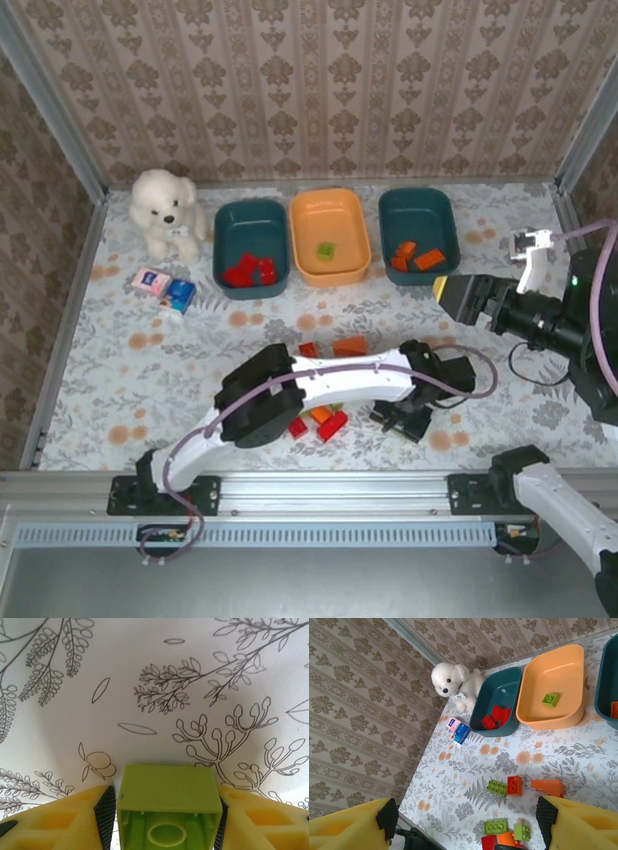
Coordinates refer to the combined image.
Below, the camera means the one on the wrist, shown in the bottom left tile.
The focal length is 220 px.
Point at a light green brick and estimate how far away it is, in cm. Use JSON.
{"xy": [169, 796], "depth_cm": 6.8}
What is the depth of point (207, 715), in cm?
7.5
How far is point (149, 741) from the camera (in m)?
0.081
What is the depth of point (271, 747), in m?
0.081
